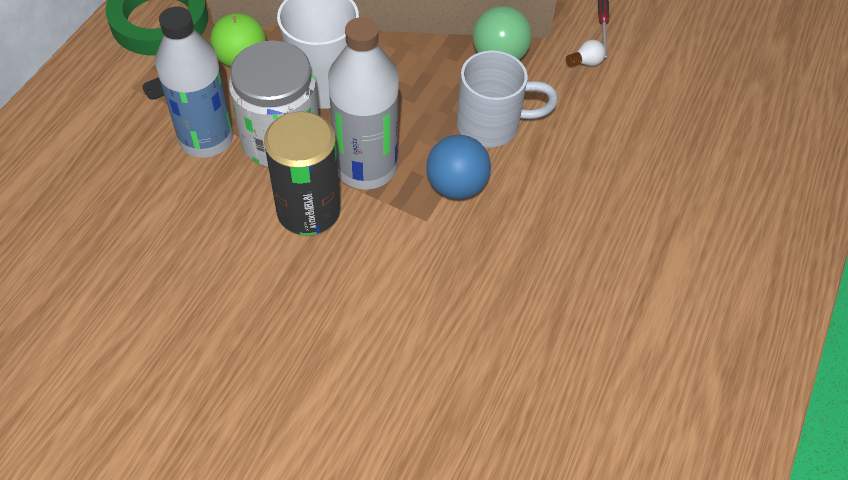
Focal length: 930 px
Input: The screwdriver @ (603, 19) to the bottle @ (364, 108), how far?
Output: ~39.1 centimetres
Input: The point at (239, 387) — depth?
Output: ~85.1 centimetres
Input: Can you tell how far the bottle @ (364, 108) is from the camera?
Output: ~86.9 centimetres
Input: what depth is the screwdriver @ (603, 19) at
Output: ~111.2 centimetres
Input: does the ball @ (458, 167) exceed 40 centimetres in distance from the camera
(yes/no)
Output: Yes
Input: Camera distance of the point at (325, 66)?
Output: ~96.8 centimetres
